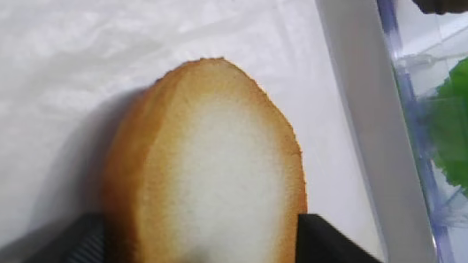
how to center the jaws on the brown bun at column 204, row 193? left or right, up or down, how much
=> 0.000 meters right, then 0.004 meters up
I'd like the distance from the camera to the brown bun at column 204, row 193.
=> about 0.140 meters
